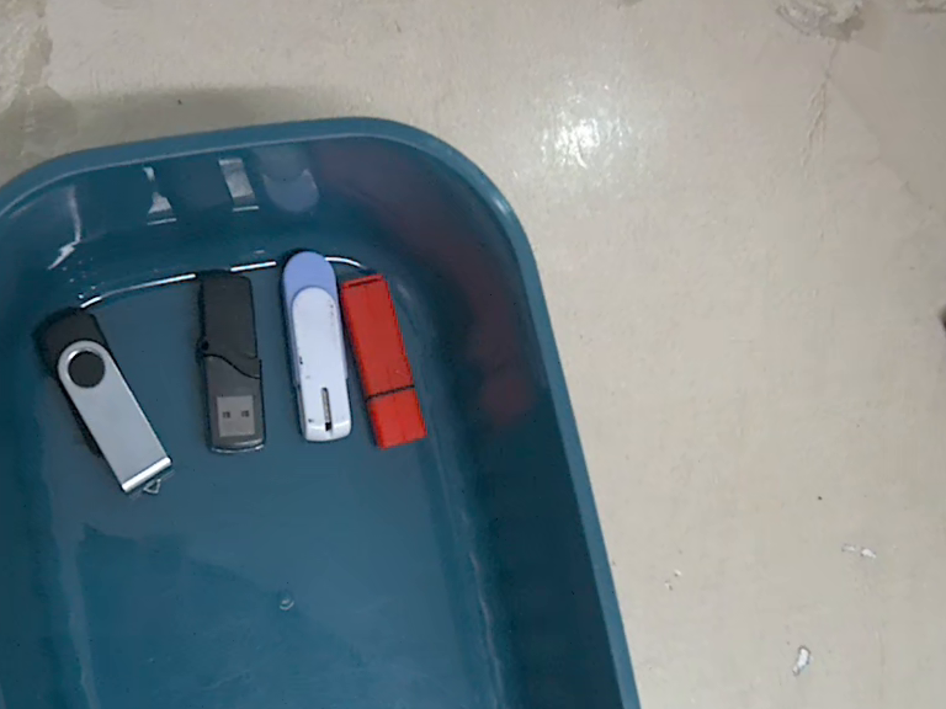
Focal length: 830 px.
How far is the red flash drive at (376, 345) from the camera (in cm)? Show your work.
Actual size ≈ 5.5 cm
Endpoints: (360, 278), (401, 444)
Apparent size = √((401 - 360)² + (444 - 278)²) = 171 px
Depth = focal length · actual size / apparent size = 830 · 5.5 / 171 = 26.7 cm
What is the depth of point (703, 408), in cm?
32.1
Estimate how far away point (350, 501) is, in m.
0.28
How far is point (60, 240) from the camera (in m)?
0.23
